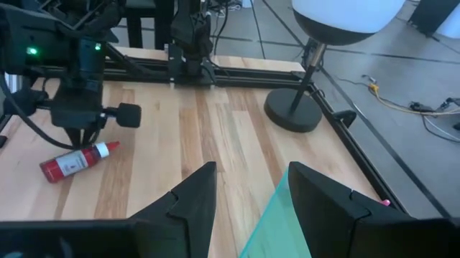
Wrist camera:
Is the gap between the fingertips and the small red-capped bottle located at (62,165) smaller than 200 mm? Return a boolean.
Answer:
false
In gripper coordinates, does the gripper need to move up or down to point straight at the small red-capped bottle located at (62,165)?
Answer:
down
